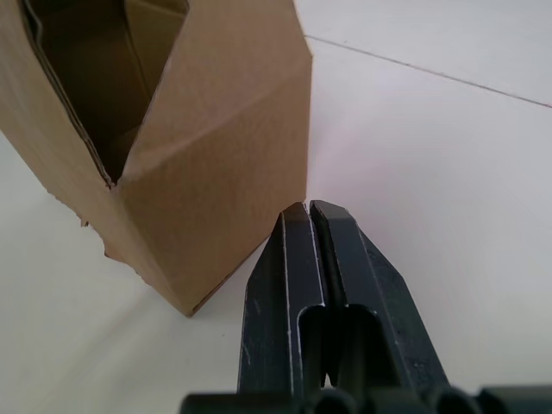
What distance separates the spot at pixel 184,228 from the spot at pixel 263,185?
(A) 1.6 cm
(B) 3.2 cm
B
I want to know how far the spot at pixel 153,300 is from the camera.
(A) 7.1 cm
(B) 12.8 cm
B
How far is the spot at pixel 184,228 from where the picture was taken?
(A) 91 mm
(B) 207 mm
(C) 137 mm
A
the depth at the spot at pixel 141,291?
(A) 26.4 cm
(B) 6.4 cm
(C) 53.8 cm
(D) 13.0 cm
D
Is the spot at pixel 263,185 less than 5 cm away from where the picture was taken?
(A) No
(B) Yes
A
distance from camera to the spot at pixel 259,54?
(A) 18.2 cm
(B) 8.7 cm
B
